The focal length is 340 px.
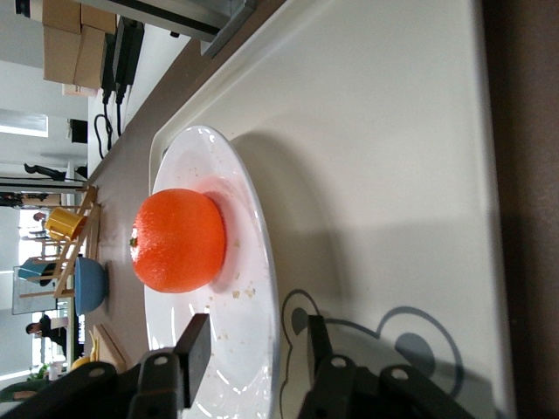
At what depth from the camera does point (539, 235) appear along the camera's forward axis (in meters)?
0.098

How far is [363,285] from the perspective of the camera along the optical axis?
0.148 metres

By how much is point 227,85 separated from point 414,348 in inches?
8.47

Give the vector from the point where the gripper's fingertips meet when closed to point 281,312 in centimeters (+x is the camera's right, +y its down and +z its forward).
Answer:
(1.1, 0.0, 3.5)

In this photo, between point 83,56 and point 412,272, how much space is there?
3.053ft

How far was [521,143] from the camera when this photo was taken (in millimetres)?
101

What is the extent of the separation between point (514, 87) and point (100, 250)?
36.66 inches

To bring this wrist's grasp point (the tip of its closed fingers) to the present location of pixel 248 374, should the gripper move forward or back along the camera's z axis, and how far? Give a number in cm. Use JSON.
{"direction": "forward", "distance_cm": 5.7}

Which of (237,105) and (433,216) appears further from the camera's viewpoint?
(237,105)

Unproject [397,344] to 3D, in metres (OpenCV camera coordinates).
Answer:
(0.046, 0.053, 0.133)

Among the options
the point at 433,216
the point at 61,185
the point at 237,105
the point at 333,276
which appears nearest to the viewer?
the point at 433,216

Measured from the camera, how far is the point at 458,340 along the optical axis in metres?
0.114

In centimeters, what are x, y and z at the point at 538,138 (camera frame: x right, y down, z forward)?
(7.5, -2.1, 9.8)

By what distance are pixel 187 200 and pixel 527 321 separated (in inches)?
7.61

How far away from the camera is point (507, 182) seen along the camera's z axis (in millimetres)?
105

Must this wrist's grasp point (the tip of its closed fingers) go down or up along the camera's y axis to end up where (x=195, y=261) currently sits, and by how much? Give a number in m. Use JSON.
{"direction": "up", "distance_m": 0.026}

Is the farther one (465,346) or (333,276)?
(333,276)

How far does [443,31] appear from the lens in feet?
0.392

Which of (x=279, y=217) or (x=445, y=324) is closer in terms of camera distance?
(x=445, y=324)

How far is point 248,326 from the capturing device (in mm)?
222

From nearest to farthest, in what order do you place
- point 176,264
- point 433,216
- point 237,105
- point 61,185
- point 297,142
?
point 433,216 < point 297,142 < point 176,264 < point 237,105 < point 61,185

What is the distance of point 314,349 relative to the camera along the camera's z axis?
0.421ft

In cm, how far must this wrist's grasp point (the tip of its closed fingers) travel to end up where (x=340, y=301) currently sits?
4.2

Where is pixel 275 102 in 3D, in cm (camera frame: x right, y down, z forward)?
(-0.4, -6.6, 20.5)

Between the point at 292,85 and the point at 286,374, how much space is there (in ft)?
0.543

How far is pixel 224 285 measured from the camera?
0.249 m

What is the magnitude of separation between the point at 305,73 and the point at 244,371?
19.1 cm
